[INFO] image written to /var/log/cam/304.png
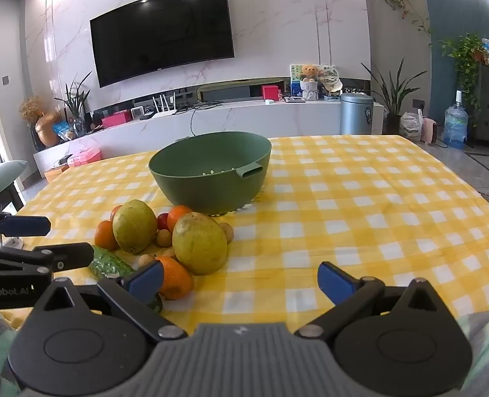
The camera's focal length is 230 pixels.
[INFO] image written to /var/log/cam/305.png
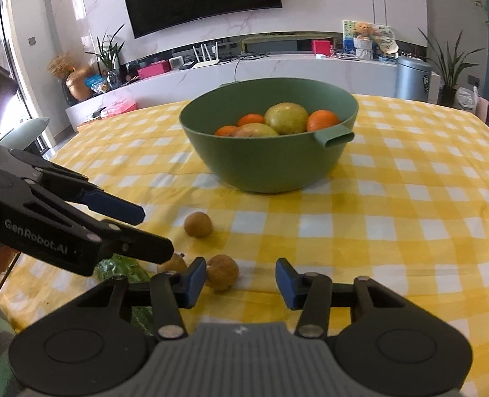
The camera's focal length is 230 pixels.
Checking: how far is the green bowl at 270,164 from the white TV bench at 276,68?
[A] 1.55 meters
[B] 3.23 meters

A

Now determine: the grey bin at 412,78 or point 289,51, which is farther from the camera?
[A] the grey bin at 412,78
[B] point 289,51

B

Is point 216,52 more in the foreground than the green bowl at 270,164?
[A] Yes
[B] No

B

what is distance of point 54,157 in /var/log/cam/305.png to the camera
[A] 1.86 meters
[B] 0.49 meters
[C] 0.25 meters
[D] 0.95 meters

B

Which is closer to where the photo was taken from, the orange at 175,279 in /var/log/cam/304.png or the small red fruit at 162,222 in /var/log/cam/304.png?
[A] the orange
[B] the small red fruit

A

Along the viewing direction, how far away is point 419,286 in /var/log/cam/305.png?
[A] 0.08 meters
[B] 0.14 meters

B

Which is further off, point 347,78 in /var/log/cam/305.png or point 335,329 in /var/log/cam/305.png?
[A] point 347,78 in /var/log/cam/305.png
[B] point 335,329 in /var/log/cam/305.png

A

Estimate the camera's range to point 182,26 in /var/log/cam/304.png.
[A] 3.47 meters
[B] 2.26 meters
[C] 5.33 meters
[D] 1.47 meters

D

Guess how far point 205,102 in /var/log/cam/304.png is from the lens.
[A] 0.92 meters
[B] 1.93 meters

B

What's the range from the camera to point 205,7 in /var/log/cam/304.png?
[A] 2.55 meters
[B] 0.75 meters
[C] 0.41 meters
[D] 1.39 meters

D

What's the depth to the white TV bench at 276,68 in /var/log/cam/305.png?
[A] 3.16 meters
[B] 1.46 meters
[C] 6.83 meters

B

